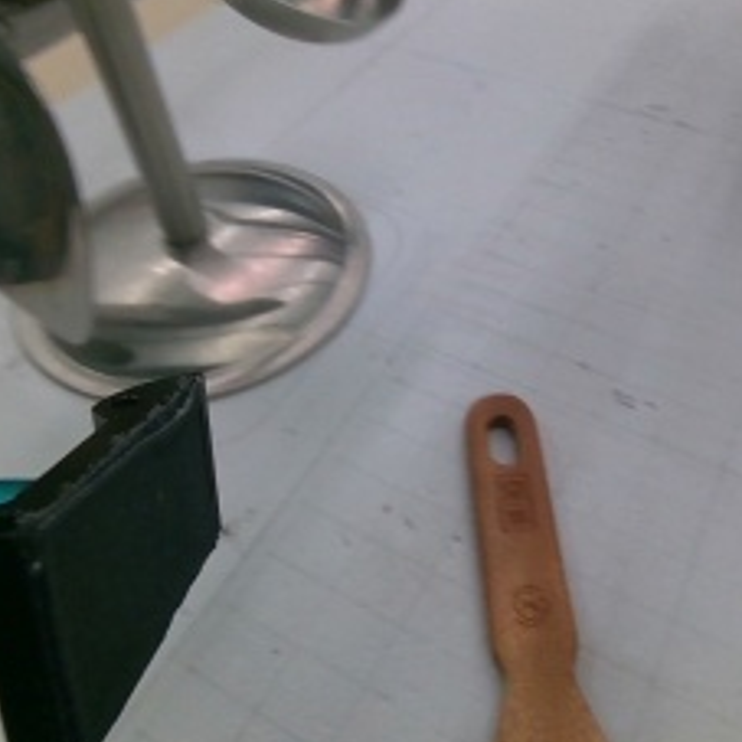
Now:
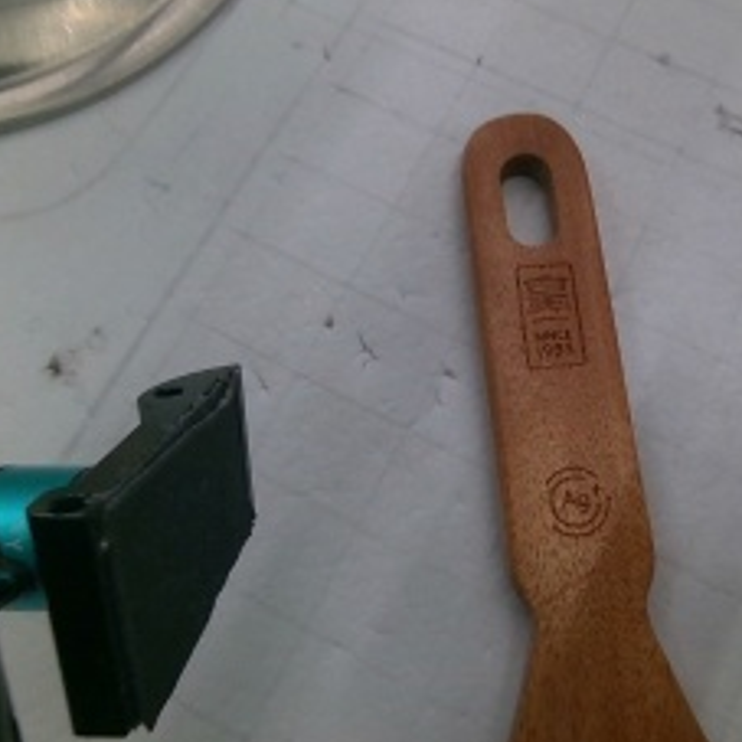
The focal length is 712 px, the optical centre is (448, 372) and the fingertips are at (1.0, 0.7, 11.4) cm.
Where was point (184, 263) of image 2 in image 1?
[303, 474]
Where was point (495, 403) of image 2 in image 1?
[482, 551]
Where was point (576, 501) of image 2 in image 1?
[530, 605]
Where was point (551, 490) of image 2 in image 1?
[515, 598]
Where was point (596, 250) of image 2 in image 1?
[541, 466]
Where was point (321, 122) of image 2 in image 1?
[385, 397]
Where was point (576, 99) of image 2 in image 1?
[532, 386]
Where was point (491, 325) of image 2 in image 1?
[481, 508]
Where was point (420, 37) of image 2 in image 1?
[442, 352]
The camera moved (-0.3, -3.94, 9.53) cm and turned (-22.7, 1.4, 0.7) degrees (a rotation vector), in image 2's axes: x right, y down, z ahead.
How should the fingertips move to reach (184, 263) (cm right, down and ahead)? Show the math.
In image 1: (303, 474)
Lens distortion: small
Corrected for the turn = (303, 474) rotated by (22.7, -1.4, -0.7) degrees = (281, 189)
Shift in x = 281 - 184 = 97 px
Pixels from centre = 281 - 448 = -167 px
Depth = (focal length × move right - pixels from centre × move ahead) / shift = (712 × (-0.3) - (-167) × 9.53) / 97 = (-213.6 - (-1591.51)) / 97 = 1377.91 / 97 = 14.2 cm
Right of the camera = (x - centre x) × depth / focal length = (184 - 448) × 14.2 / 712 = -5.3 cm
Down from the camera = (y - centre y) × depth / focal length = (263 - 372) × 14.2 / 712 = -2.2 cm
Offset = (right, down, depth) - fingertips = (-5.3, -2.2, 14.2) - (1.0, 0.7, 11.4) = (-6.3, -2.9, 2.8) cm
Is that point where the fingertips would close? no
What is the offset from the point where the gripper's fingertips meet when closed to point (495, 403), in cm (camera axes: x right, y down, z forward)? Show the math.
In image 1: (482, 551)
Lens distortion: small
Corrected for the turn = (482, 551) rotated by (22.7, -1.4, -0.7) degrees = (464, 264)
Shift in y = 264 - 403 = -139 px
Pixels from centre = 264 - 372 = -108 px
Depth = (focal length × move down - pixels from centre × move ahead) / shift = (712 × (-3.94) - (-108) × 9.53) / (-139) = (-2805.28 - (-1029.24)) / (-139) = -1776.04 / (-139) = 12.8 cm
Right of the camera = (x - centre x) × depth / focal length = (495 - 448) × 12.8 / 712 = 0.8 cm
Down from the camera = (y - centre y) × depth / focal length = (403 - 372) × 12.8 / 712 = 0.6 cm
Offset = (right, down, depth) - fingertips = (0.8, 0.6, 12.8) - (1.0, 0.7, 11.4) = (-0.2, -0.1, 1.4) cm
Is that point where the fingertips would close? maybe
